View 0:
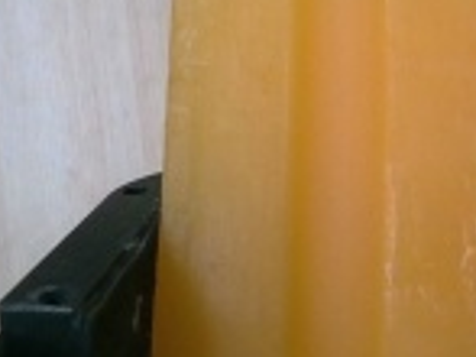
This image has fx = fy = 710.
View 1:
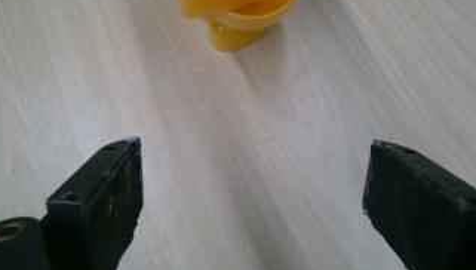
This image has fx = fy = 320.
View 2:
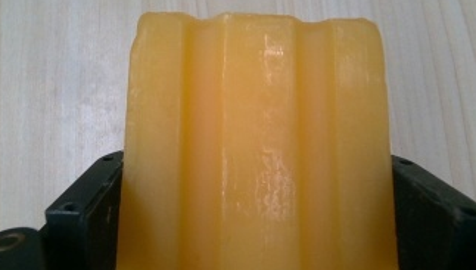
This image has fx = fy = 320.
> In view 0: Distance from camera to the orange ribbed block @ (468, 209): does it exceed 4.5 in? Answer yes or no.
No.
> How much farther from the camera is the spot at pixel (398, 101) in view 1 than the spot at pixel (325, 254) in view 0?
5 in.
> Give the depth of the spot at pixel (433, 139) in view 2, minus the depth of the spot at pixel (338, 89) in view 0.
4 in.
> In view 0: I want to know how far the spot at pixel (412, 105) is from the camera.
3 in.
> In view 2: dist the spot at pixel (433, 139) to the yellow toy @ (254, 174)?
6 in.
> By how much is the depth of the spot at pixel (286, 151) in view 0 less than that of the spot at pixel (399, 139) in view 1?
5 in.
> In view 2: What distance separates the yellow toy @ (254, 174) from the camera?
3 in.
